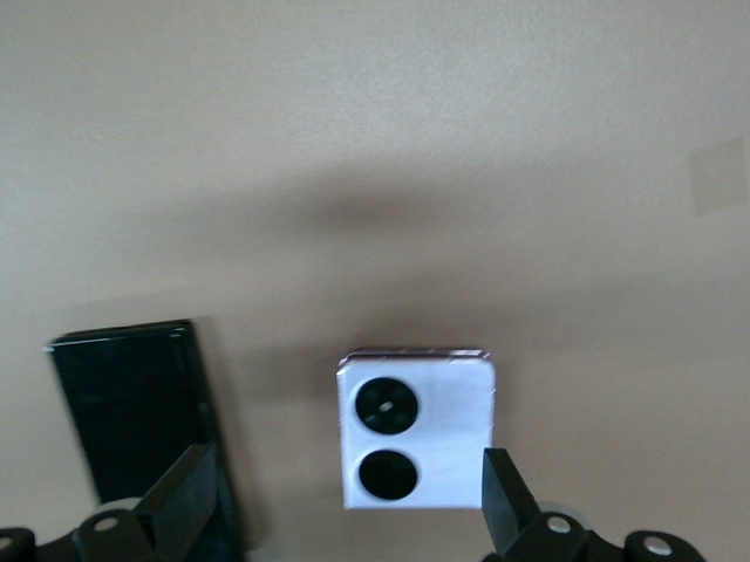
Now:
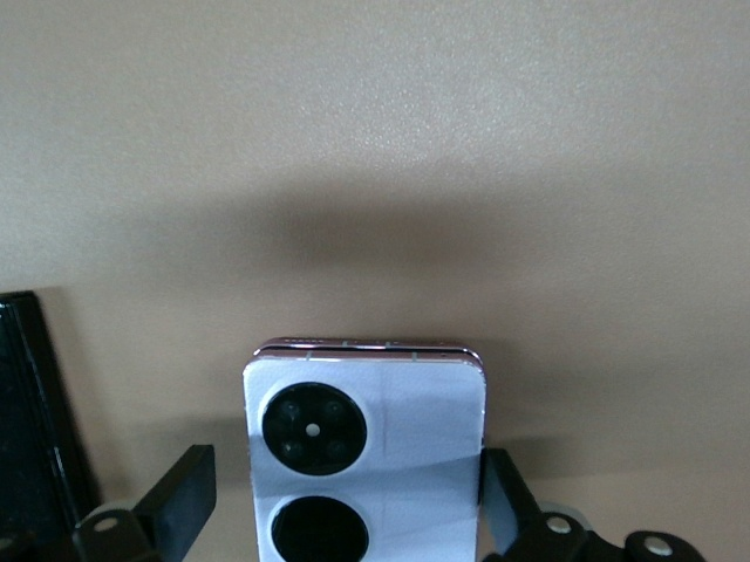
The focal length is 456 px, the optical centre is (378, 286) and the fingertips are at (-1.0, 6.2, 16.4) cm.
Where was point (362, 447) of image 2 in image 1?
[416, 416]
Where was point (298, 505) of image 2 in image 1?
[374, 454]
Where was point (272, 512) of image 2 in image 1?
[358, 459]
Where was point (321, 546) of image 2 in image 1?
[389, 481]
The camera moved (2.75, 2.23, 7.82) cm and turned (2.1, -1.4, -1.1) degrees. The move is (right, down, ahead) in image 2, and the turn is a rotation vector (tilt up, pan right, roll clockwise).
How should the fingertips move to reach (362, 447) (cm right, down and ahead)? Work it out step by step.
Same point in image 1: (416, 416)
Lens distortion: small
Without the rotation = (416, 416) rotated by (-2.1, 1.4, 1.1) degrees = (425, 435)
Shift in x = 425 - 362 = 63 px
Pixels from centre = 425 - 378 = 47 px
Depth = (focal length * move right - pixels from centre * move ahead) / shift = (456 * 2.75 - 47 * 7.82) / 63 = (1254 - 367.54) / 63 = 886.46 / 63 = 14.1 cm
Right of the camera = (x - centre x) * depth / focal length = (362 - 378) * 14.1 / 456 = -0.5 cm
Down from the camera = (y - centre y) * depth / focal length = (447 - 286) * 14.1 / 456 = 5.0 cm
Offset = (right, down, depth) - fingertips = (-0.5, 5.0, 14.1) - (-1.0, 6.2, 16.4) = (0.5, -1.2, -2.3) cm
Would closing now pinch that exact spot? maybe
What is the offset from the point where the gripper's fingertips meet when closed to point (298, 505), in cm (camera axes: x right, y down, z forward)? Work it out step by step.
Same point in image 1: (374, 454)
Lens distortion: small
Without the rotation = (374, 454) rotated by (-2.1, 1.4, 1.1) degrees = (382, 473)
Shift in x = 382 - 298 = 84 px
Pixels from centre = 382 - 378 = 4 px
Depth = (focal length * move right - pixels from centre * move ahead) / shift = (456 * 2.75 - 4 * 7.82) / 84 = (1254 - 31.28) / 84 = 1222.72 / 84 = 14.6 cm
Right of the camera = (x - centre x) * depth / focal length = (298 - 378) * 14.6 / 456 = -2.6 cm
Down from the camera = (y - centre y) * depth / focal length = (505 - 286) * 14.6 / 456 = 7.0 cm
Offset = (right, down, depth) - fingertips = (-2.6, 7.0, 14.6) - (-1.0, 6.2, 16.4) = (-1.6, 0.8, -1.8) cm
Would closing now pinch that exact spot? yes
